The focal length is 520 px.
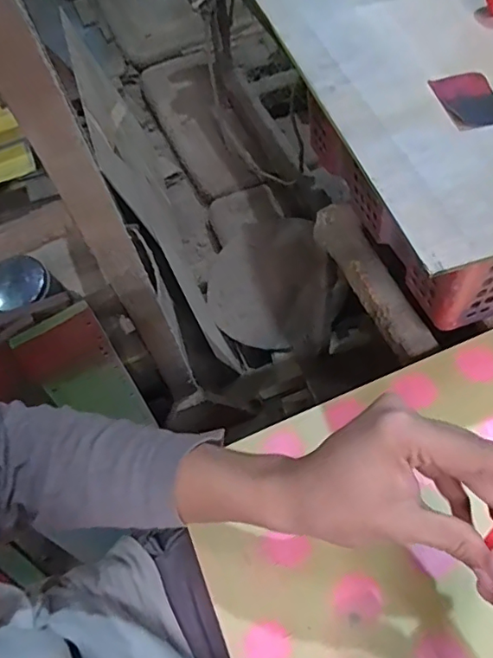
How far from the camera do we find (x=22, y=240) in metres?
0.537

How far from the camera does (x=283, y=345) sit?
1.103 m

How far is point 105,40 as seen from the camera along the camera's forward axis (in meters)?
1.860

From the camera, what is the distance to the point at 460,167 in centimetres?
33.3

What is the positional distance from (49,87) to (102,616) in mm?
428

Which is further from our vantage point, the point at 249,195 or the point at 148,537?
the point at 249,195

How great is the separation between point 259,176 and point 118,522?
1.155 m

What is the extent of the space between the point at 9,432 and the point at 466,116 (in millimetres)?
383

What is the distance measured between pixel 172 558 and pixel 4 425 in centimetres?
22.9

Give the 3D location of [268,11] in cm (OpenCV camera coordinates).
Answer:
(2.1, -28.3, 47.8)

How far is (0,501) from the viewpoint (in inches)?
13.84

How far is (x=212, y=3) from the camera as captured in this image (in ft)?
4.166

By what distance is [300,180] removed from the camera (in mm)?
1253

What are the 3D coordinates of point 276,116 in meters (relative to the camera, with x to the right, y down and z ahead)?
(0.089, -0.609, 1.524)

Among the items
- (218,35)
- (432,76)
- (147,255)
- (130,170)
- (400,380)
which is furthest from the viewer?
(218,35)

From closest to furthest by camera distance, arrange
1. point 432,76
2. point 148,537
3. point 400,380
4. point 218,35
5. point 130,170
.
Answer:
1. point 432,76
2. point 400,380
3. point 148,537
4. point 130,170
5. point 218,35

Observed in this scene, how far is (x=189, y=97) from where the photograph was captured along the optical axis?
1.620m

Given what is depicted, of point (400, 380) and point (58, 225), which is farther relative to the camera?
point (58, 225)

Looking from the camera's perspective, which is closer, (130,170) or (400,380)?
(400,380)

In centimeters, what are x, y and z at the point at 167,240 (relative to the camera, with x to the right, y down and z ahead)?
(-17.1, -19.4, 117.5)

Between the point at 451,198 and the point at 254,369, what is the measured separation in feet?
2.703

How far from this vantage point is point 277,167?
1.342 metres

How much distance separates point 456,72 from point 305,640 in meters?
0.433
